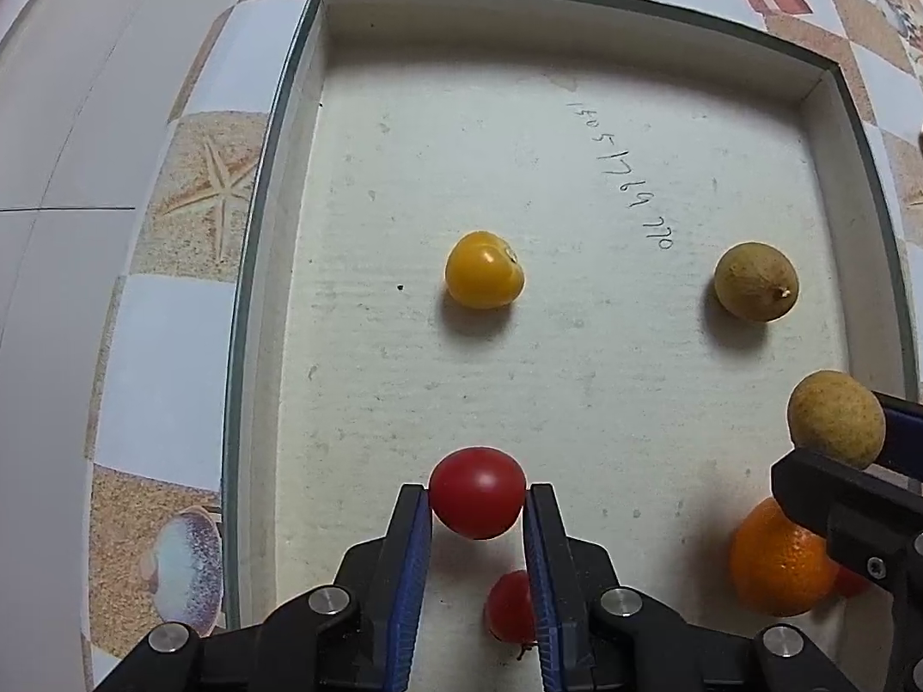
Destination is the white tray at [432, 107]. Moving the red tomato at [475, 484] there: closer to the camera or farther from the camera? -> farther
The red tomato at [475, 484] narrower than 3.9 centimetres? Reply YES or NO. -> YES
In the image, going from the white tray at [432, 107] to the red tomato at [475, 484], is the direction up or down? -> down
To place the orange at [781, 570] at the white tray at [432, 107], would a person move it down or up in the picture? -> up
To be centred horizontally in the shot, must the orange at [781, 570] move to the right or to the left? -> left
